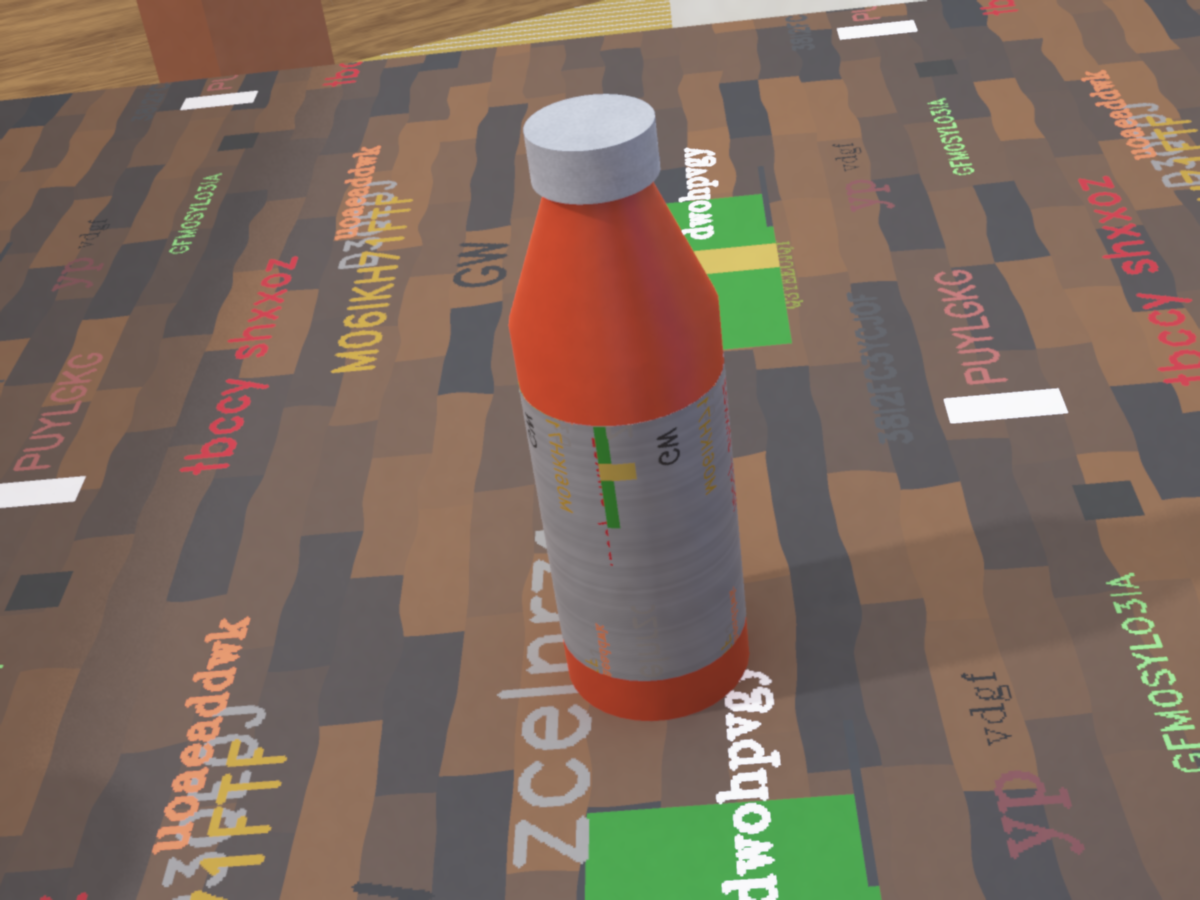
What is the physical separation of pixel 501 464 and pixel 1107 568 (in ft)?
0.648

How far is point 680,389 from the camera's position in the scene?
0.389 metres

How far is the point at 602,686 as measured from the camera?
1.458ft

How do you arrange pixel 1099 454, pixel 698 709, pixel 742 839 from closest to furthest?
1. pixel 742 839
2. pixel 698 709
3. pixel 1099 454

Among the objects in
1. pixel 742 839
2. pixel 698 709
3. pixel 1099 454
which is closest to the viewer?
pixel 742 839

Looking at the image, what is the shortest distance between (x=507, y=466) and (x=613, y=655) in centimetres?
13.0

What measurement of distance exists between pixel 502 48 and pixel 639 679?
503 mm

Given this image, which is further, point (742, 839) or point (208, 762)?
point (208, 762)

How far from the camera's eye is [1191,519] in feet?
1.600

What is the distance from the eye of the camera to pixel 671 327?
38.2 centimetres

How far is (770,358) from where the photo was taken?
58.6cm

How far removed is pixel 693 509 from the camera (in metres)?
0.409

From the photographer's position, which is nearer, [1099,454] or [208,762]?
[208,762]

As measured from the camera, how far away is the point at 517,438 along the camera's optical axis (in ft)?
1.848

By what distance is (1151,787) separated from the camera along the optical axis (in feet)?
1.335

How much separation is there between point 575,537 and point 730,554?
43 mm

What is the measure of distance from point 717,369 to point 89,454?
0.926ft

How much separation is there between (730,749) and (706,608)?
1.52 inches

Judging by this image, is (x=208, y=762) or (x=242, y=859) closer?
(x=242, y=859)

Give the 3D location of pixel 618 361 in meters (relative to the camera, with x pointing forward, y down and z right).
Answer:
(0.380, -0.020, 0.004)

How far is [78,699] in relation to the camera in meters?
0.480

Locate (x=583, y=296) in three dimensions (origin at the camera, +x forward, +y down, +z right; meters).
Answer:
(0.377, -0.035, -0.004)

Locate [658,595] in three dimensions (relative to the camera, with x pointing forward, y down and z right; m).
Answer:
(0.420, 0.037, 0.015)
